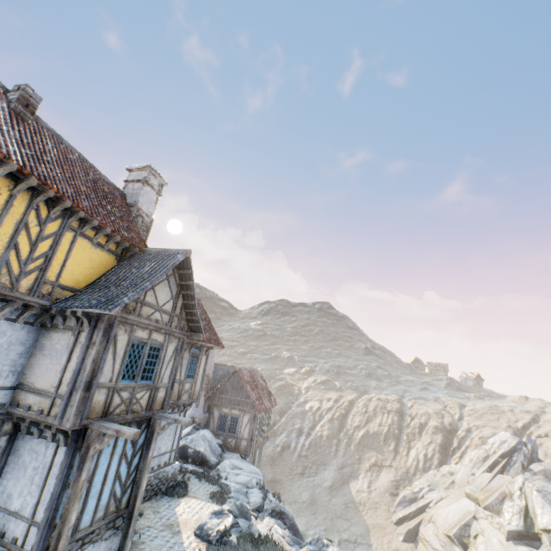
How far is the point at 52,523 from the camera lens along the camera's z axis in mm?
6969

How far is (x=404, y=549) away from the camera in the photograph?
26.8m

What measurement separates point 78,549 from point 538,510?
104 ft

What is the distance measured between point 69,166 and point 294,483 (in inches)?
1666

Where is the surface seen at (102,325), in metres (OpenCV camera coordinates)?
(-4.99, 1.46, 7.96)

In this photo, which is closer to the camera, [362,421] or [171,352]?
[171,352]

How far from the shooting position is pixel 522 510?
2264 cm

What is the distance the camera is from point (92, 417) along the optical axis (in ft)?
25.3

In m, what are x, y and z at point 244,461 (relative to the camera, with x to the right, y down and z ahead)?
(-2.10, 12.79, 18.91)

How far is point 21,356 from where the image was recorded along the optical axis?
8.01 metres

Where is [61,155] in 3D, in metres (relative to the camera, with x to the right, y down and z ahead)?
(-7.37, -4.14, 9.49)

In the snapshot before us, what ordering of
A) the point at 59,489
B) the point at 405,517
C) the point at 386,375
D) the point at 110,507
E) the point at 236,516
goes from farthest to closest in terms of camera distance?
1. the point at 386,375
2. the point at 405,517
3. the point at 236,516
4. the point at 110,507
5. the point at 59,489

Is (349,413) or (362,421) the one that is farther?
(349,413)

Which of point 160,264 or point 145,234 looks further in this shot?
point 145,234

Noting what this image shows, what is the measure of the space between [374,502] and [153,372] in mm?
37202

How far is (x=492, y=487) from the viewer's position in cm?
2744

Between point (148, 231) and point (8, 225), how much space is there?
682 cm

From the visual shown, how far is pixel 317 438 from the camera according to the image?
44.6m

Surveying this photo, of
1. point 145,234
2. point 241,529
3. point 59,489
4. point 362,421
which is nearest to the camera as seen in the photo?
point 59,489

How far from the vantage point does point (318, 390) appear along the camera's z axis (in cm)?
6300

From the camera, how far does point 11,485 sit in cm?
754

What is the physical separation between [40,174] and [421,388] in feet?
275

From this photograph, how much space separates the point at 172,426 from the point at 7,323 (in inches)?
361
